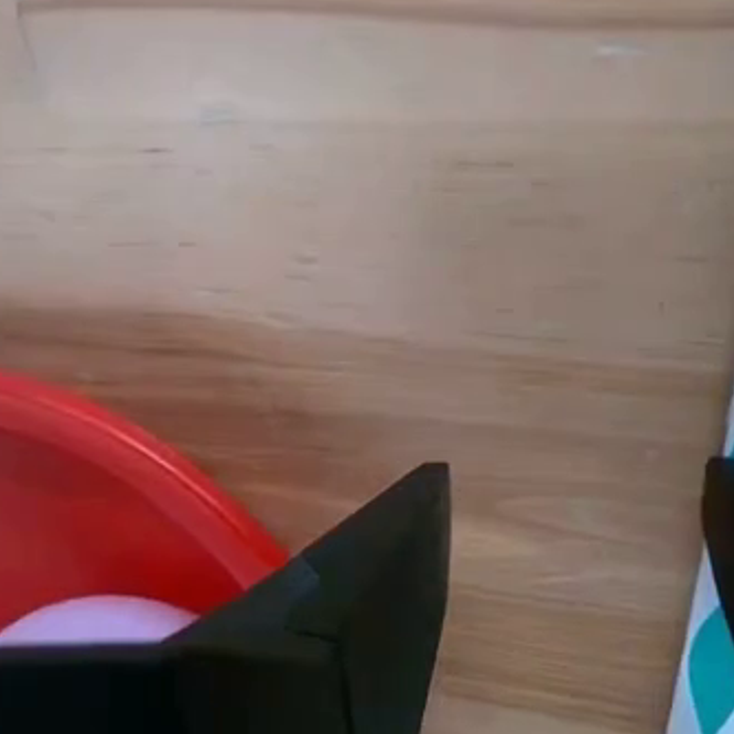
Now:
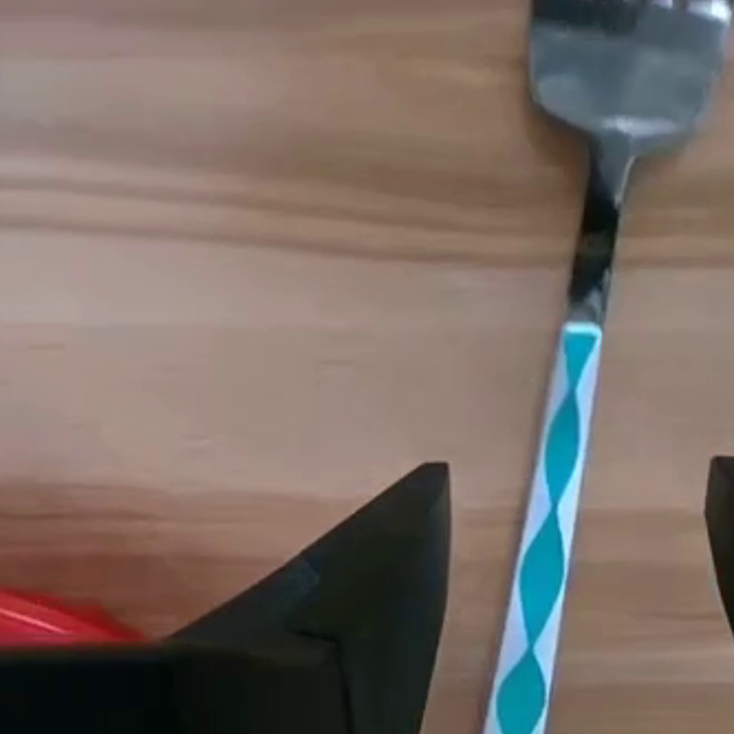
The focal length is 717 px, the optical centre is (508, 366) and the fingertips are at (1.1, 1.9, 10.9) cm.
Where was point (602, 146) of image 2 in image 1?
out of view
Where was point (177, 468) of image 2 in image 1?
[285, 295]
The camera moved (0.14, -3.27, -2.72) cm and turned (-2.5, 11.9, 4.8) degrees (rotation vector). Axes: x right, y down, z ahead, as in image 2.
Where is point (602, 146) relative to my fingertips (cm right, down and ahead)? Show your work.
In image 1: out of view, so can't triangulate
Depth ≈ 10.9 cm
Right of the camera = (x - centre x) * depth / focal length = (602 - 508) * 10.9 / 717 = 1.4 cm
Down from the camera = (y - centre y) * depth / focal length = (146 - 366) * 10.9 / 717 = -3.3 cm
From the fingertips = (right, down, depth) - fingertips = (1.4, -3.3, 10.9) - (1.1, 1.9, 10.9) = (0.3, -5.2, 0.0) cm
Between the fingers? no
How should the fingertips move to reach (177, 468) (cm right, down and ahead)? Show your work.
In image 1: (285, 295)
Lens distortion: small
Corrected for the turn = (285, 295) rotated by (2.5, -11.9, -4.8) degrees = (99, 282)
Parallax in y = 282 - 468 = -186 px
Pixels from centre = 282 - 366 = -84 px
Depth = (focal length * move down - pixels from centre * move ahead) / parallax = (717 * (-3.27) - (-84) * (-2.72)) / (-186) = (-2344.59 - 228.48) / (-186) = -2573.07 / (-186) = 13.8 cm
Right of the camera = (x - centre x) * depth / focal length = (177 - 508) * 13.8 / 717 = -6.4 cm
Down from the camera = (y - centre y) * depth / focal length = (468 - 366) * 13.8 / 717 = 2.0 cm
From the fingertips = (right, down, depth) - fingertips = (-6.4, 2.0, 13.8) - (1.1, 1.9, 10.9) = (-7.5, 0.1, 2.9) cm
Between the fingers? no
